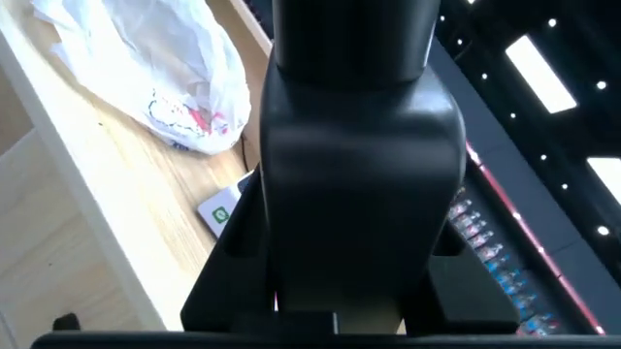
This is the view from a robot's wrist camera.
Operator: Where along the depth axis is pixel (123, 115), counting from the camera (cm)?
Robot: 39.9 cm
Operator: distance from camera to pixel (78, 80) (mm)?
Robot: 345 mm
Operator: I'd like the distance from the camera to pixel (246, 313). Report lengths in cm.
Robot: 6.4 cm
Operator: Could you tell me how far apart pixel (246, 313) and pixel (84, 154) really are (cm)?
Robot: 32.9 cm
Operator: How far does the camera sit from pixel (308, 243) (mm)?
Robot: 65 mm
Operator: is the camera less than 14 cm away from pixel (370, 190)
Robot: Yes
